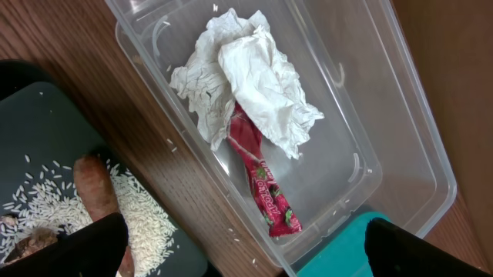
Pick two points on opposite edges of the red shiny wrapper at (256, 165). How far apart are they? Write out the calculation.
Actual size ≈ 12.4 cm
Edges: (233, 112), (287, 234)
Size in the image = √((287 − 233)² + (234 − 112)²) = 133 px
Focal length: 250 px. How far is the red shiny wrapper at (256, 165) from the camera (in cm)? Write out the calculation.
Distance = focal length × actual size ÷ size in the image = 250 × 12.4 ÷ 133 = 23.3 cm
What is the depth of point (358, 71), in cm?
27.0
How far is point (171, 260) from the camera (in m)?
0.259
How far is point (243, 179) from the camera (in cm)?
27.3
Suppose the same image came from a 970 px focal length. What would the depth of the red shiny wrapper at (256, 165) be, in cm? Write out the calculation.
Distance = focal length × actual size ÷ size in the image = 970 × 12.4 ÷ 133 = 90.4 cm
